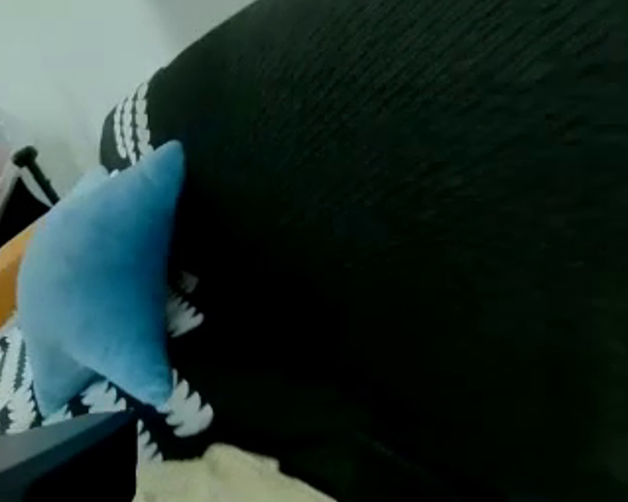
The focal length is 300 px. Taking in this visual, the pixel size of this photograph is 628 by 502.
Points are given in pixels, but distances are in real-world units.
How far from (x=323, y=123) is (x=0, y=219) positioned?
1.172 meters

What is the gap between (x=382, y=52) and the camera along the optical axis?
0.381 ft

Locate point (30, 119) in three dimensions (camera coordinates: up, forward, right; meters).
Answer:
(0.598, 0.820, -1.134)

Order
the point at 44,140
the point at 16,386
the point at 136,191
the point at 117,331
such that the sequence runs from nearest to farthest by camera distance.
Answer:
1. the point at 117,331
2. the point at 136,191
3. the point at 16,386
4. the point at 44,140

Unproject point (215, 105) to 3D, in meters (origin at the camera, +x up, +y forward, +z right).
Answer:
(0.111, 0.202, -0.069)

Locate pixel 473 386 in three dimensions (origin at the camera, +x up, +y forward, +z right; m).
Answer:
(-0.066, 0.140, 0.083)

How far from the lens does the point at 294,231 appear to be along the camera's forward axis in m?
0.193

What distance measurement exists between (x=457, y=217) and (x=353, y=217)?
0.174 feet

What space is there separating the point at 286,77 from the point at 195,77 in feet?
0.339

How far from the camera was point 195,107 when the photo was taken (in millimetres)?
218

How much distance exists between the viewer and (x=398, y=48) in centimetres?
11.1

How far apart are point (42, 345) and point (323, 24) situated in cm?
35.5

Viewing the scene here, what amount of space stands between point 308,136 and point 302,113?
0.013 metres

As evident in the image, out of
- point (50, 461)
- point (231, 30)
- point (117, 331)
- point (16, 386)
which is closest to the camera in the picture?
point (50, 461)

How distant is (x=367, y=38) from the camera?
117mm

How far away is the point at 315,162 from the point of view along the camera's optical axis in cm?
16.3

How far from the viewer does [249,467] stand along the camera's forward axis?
17.5 cm

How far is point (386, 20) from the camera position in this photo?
0.358 feet

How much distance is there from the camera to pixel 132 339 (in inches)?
7.86

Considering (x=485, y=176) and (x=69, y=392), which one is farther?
(x=69, y=392)

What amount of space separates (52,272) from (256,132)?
22.4cm

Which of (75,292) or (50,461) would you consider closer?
(50,461)

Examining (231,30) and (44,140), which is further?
(44,140)
